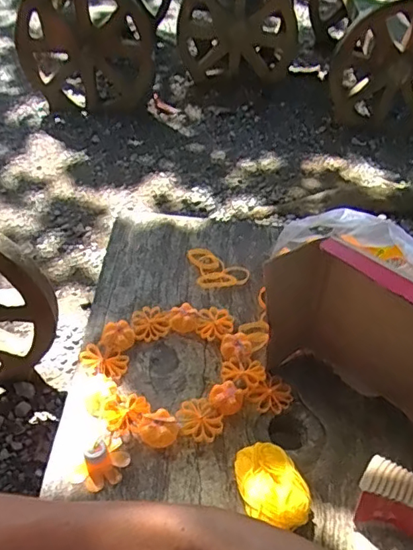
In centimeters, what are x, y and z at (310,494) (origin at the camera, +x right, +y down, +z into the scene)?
(12.7, 27.0, 60.8)

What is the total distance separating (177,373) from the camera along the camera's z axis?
2.539 feet

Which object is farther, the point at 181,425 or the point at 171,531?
the point at 181,425

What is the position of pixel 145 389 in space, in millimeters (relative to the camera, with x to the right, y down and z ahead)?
(-89, 168, 749)

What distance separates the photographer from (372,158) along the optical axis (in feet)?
9.062

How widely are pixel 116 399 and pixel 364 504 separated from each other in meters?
0.355

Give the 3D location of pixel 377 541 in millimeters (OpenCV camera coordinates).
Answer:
(210, 327, 599)

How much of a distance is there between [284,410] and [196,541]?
1.632 feet

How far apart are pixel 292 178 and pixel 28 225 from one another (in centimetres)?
124.9

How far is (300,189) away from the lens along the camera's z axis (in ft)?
8.091

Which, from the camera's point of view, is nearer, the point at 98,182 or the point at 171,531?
the point at 171,531

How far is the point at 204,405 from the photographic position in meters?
0.702

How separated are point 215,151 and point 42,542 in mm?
2543

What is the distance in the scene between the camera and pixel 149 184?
2.500 metres

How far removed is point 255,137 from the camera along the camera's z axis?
2.843m

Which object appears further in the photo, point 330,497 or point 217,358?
point 217,358

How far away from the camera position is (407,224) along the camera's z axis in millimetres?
2295

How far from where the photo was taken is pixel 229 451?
2.260 feet

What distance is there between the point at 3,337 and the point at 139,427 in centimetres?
90.9

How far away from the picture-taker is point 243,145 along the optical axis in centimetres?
277.6

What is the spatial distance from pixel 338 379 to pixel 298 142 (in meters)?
2.251

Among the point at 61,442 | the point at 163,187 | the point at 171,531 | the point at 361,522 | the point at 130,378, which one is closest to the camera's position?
the point at 171,531

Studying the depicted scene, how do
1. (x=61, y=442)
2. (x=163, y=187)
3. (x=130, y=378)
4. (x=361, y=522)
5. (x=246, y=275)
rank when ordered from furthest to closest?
(x=163, y=187), (x=246, y=275), (x=130, y=378), (x=61, y=442), (x=361, y=522)
